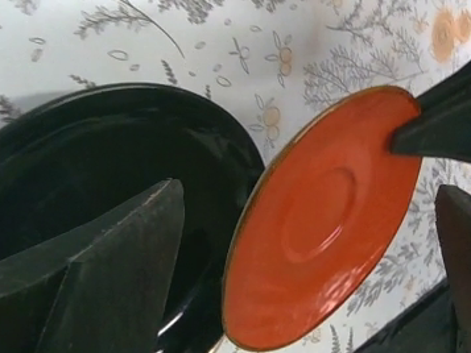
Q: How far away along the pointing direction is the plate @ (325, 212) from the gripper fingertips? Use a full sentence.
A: Only counting the approach direction, the plate @ (325, 212) is forward of the fingertip plane by 26 millimetres.
